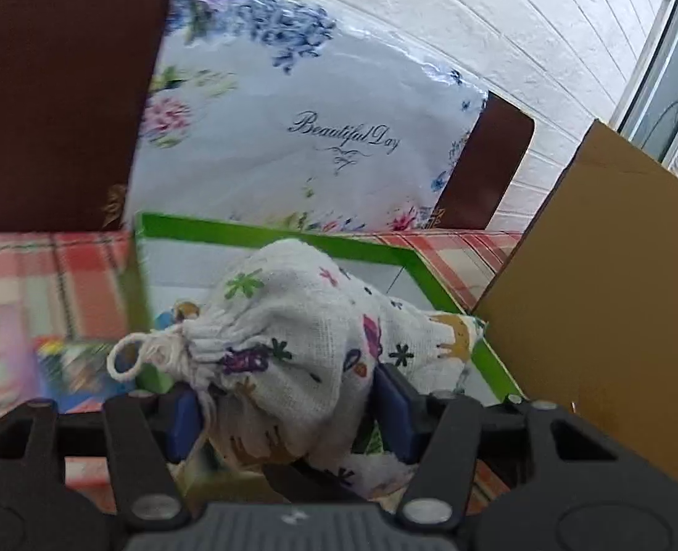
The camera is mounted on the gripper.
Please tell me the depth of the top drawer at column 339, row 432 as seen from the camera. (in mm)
No top drawer in view.
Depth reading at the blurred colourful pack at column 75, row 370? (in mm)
232 mm.
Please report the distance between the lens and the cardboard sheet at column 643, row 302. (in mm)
286 mm.
